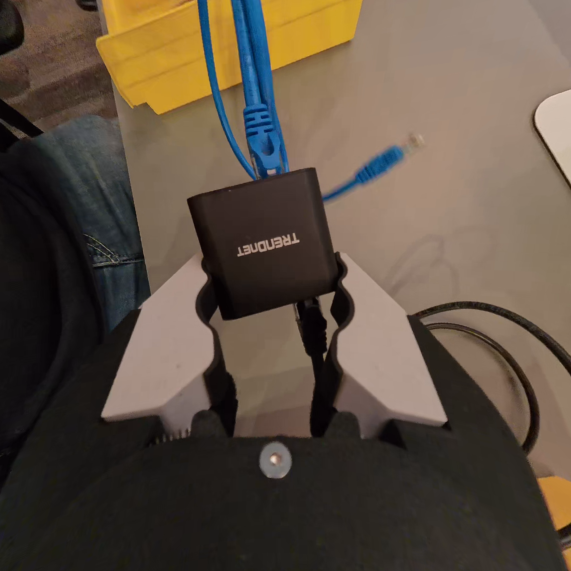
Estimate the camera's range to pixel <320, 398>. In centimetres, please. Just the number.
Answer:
26.2
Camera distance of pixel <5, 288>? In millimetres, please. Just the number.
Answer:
226
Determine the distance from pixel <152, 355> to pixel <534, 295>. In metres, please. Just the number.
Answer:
0.333
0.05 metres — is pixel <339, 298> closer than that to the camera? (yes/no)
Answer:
No.
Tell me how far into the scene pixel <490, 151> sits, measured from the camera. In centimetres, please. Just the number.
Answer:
29.0
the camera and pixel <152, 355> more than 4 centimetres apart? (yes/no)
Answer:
Yes.
